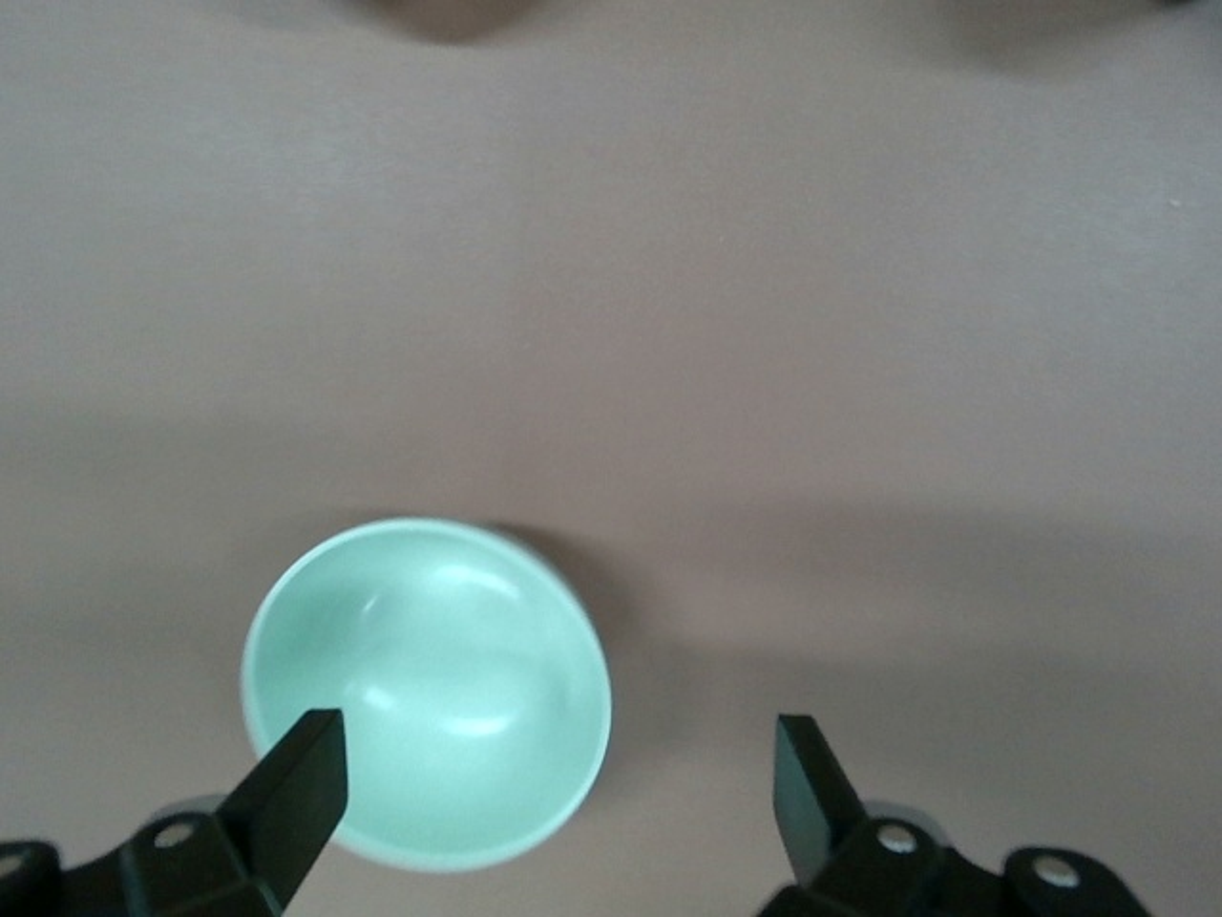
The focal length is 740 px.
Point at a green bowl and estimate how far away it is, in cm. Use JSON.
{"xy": [455, 654], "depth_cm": 31.5}
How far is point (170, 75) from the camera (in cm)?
28.5
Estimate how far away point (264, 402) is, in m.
0.306
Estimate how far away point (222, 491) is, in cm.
31.4
